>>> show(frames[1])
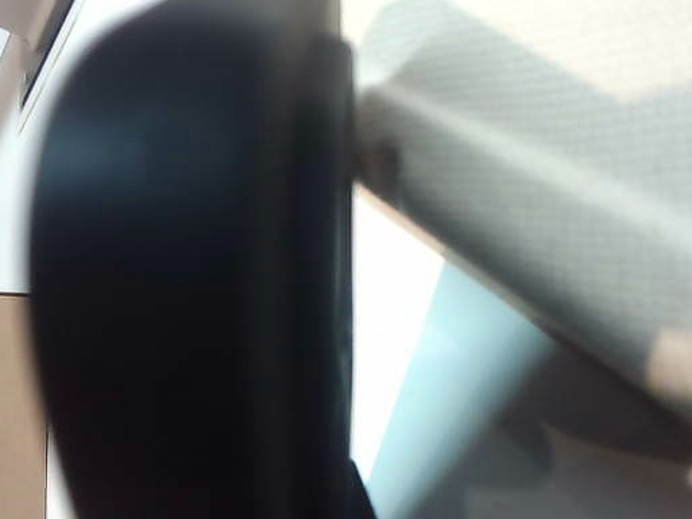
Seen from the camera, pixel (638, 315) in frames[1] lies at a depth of 11.0 centimeters.
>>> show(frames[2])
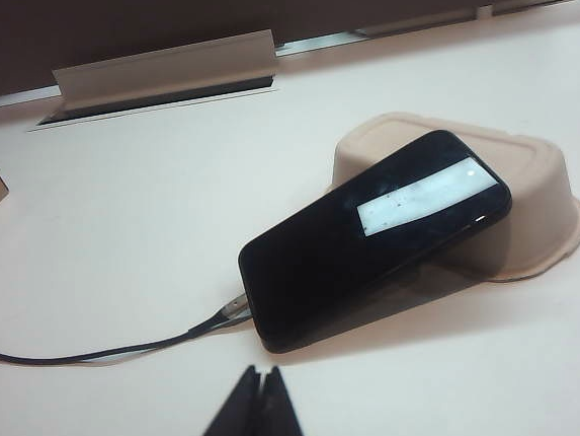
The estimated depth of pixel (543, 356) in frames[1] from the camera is 12.7 centimeters.
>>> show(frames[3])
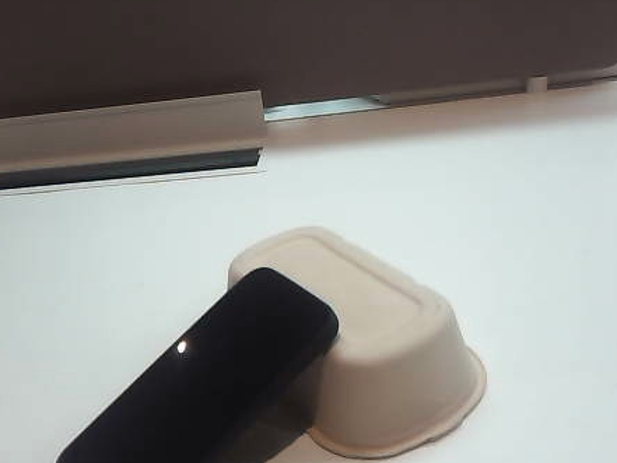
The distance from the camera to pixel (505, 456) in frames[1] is 13.2 centimeters.
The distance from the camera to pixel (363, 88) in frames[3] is 76.7 centimeters.
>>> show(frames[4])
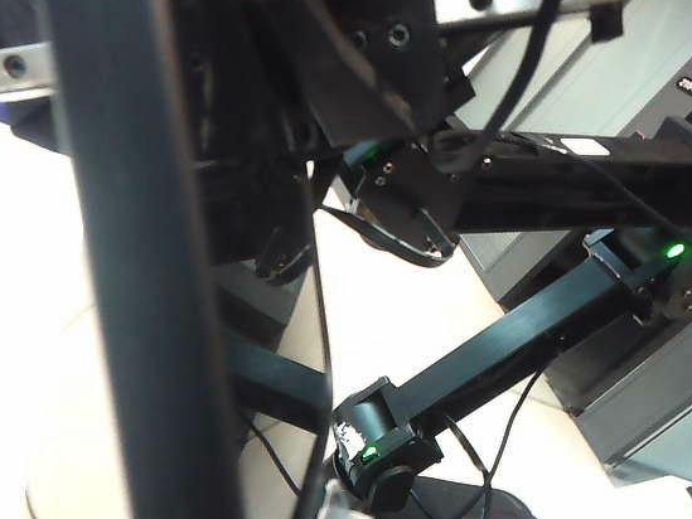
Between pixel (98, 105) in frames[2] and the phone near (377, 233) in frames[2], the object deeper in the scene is pixel (98, 105) in frames[2].
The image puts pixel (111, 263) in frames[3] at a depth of 54.1 centimeters.
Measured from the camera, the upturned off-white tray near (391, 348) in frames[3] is 32.5 centimeters away.
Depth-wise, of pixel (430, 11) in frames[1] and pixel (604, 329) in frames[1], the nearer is pixel (604, 329) in frames[1].
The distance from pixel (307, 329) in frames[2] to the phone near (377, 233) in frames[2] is 6.7 centimeters.
